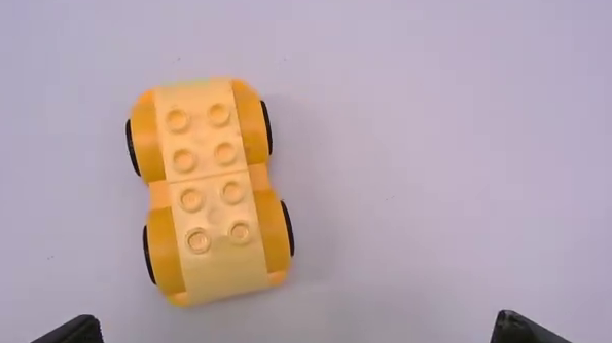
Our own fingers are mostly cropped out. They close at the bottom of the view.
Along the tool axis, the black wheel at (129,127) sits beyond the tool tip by 0.091m.
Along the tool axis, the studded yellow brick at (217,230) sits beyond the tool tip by 0.059m.
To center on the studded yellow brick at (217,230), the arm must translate left.
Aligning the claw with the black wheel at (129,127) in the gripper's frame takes 0.069m to the left and 0.022m up.
